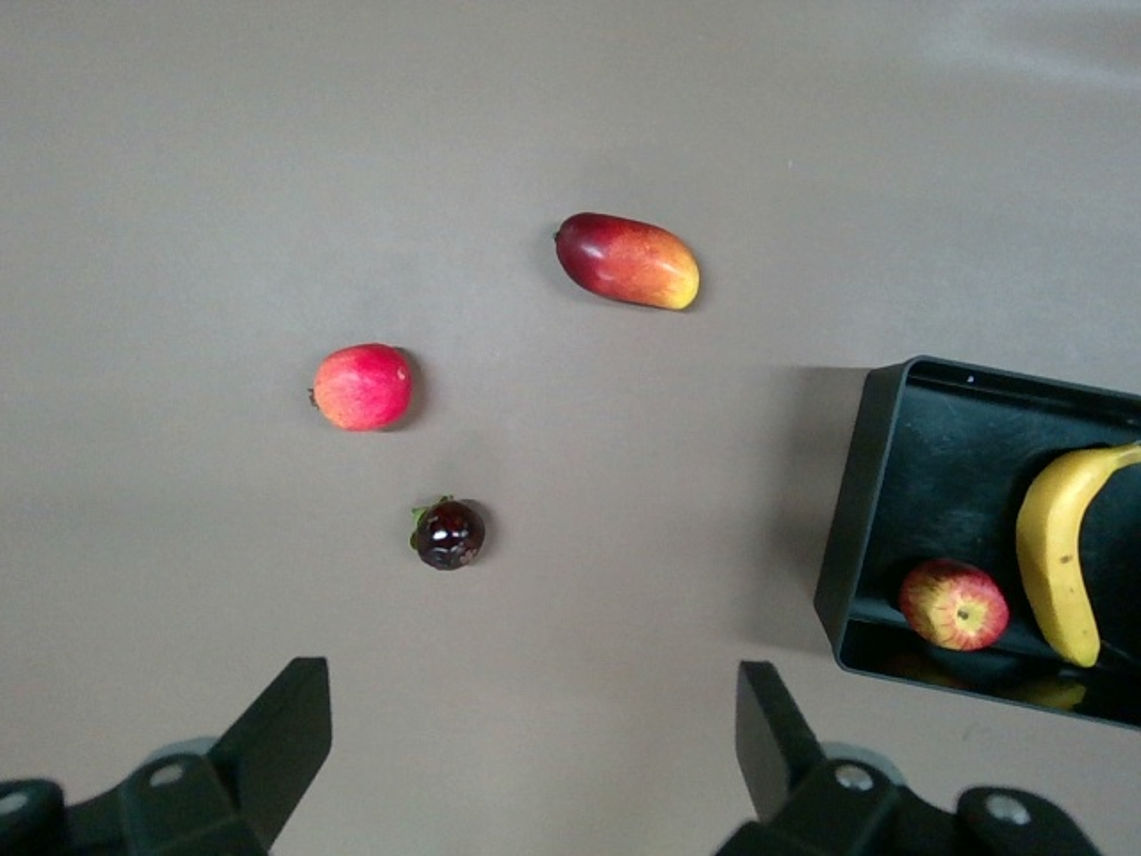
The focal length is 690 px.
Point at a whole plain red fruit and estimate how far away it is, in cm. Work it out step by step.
Position in the image: (362, 384)
Endpoints: (314, 386), (412, 386)
Size in pixels = 412 - 314 = 98 px
Actual size ~ 7.9 cm
Distance = focal length * actual size / size in pixels = 690 * 7.9 / 98 = 55.6 cm
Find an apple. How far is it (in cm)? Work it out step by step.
Position in the image: (952, 605)
Endpoints: (934, 644), (972, 567)
Size in pixels = sqrt((972 - 934)**2 + (644 - 567)**2) = 86 px
Actual size ~ 6.9 cm
Distance = focal length * actual size / size in pixels = 690 * 6.9 / 86 = 55.4 cm
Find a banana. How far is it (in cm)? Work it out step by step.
Position in the image: (1056, 503)
Endpoints: (1046, 638), (1087, 450)
Size in pixels = sqrt((1087 - 1046)**2 + (638 - 450)**2) = 192 px
Actual size ~ 16.1 cm
Distance = focal length * actual size / size in pixels = 690 * 16.1 / 192 = 57.9 cm
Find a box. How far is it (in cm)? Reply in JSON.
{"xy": [952, 437], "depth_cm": 59.0}
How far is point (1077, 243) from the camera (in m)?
0.57
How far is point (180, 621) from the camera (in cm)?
66.6
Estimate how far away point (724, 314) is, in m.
0.59
